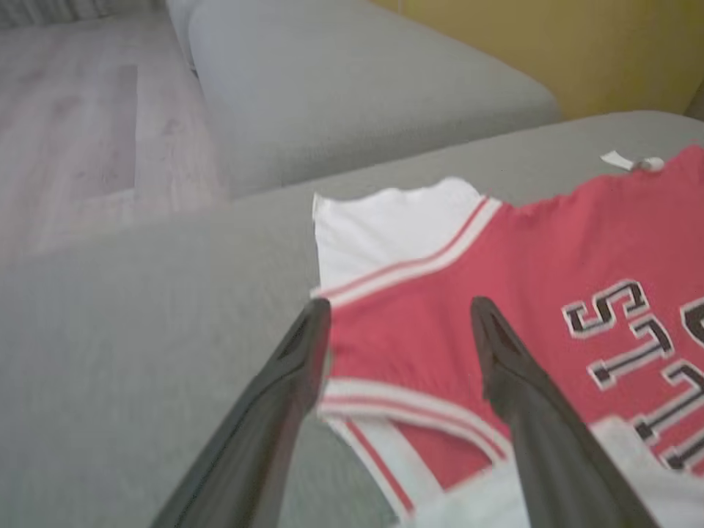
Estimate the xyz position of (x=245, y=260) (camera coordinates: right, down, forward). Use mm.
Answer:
(-74, -2, 262)

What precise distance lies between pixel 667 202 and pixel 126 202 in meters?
1.130

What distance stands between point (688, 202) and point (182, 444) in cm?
41.9

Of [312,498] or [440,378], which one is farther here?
[440,378]

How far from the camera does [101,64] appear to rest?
6.151 feet

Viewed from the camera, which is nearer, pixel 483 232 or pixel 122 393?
pixel 122 393

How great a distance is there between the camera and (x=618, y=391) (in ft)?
0.553

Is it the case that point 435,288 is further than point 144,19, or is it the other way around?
point 144,19

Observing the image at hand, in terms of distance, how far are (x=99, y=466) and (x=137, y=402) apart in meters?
0.031

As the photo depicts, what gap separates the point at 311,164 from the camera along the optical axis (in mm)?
489

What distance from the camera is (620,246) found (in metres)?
0.240

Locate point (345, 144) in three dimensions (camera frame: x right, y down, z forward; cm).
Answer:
(-0.7, -16.1, 49.4)

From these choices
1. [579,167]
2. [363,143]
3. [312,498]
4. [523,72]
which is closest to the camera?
[312,498]

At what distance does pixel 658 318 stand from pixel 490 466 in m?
0.147

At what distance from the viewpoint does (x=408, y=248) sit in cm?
24.8

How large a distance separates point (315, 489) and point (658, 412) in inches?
6.92

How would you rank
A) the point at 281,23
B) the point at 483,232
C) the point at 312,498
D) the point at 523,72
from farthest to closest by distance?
the point at 281,23 > the point at 523,72 > the point at 483,232 > the point at 312,498

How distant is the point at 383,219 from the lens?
0.278m

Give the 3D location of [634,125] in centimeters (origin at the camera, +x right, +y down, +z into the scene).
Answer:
(37.8, -18.8, 43.6)

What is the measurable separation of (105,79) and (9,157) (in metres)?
0.693

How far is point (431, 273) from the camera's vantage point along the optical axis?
22.5 cm

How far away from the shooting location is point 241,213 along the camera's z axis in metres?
0.314

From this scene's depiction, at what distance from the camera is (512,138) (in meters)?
0.402
